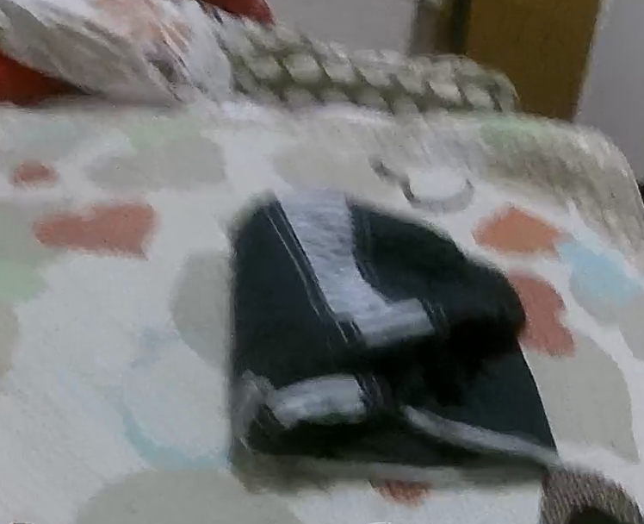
Quick one: depth of point (168, 520)?
A: 33.6cm
B: 8.7cm
C: 17.1cm
-> C
Please compute the straight-line distance between point (433, 247) and point (37, 501).
A: 44.4cm
B: 22.3cm
C: 11.2cm
-> B
Out of point (100, 522) and point (38, 163), which is closer in?
A: point (38, 163)
B: point (100, 522)
-> B
For this image, determine the depth of point (522, 520).
A: 4.6cm
B: 9.6cm
C: 20.3cm
D: 2.2cm
-> C
